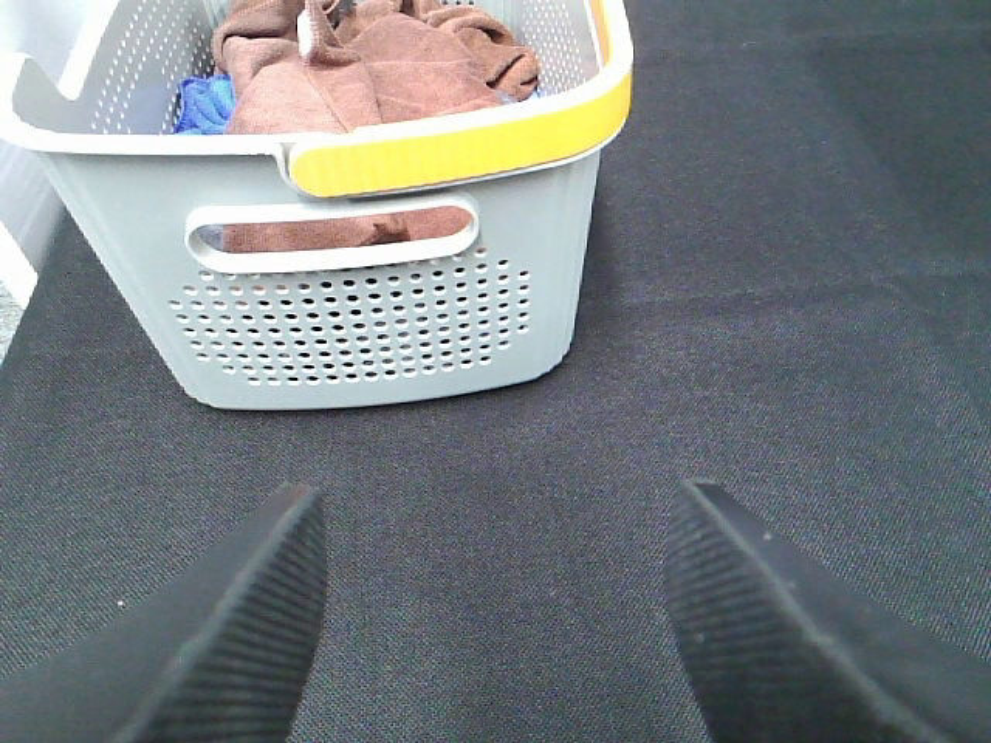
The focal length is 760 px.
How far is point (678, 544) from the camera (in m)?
0.114
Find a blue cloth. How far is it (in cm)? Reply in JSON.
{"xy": [208, 96], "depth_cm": 50.7}
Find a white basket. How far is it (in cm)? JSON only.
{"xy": [346, 325], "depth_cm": 37.3}
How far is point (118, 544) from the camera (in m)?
0.385
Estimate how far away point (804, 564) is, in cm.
9.2
